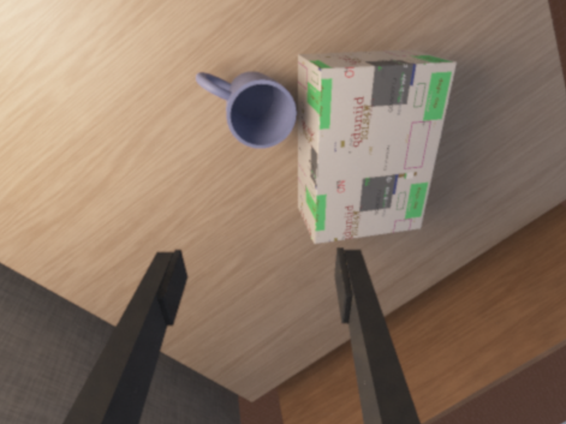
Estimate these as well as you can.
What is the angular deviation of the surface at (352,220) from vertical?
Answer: About 90 degrees
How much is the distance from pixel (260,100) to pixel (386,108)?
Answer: About 15 cm
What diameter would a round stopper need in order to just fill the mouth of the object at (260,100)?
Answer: About 6 cm
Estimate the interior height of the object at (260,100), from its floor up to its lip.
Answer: About 8 cm
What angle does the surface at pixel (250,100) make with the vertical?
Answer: About 90 degrees
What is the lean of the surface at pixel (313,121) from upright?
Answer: About 1 degree
